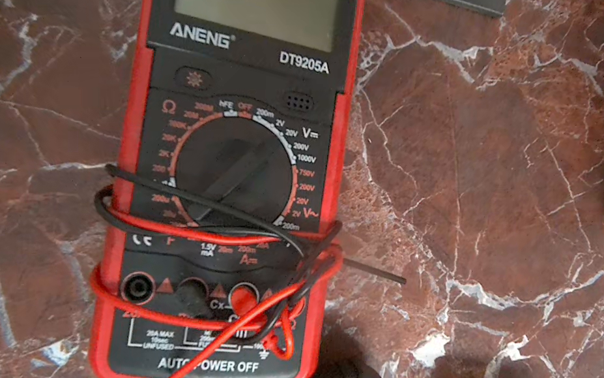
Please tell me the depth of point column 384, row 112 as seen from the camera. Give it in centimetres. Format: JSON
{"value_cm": 22.3}
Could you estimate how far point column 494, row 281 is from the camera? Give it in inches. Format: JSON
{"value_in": 9.1}
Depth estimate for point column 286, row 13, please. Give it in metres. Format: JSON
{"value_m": 0.184}
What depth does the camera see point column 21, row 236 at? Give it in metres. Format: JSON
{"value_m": 0.201}
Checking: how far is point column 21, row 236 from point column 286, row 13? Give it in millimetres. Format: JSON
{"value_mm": 139}
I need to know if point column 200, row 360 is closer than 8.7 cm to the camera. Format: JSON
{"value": false}
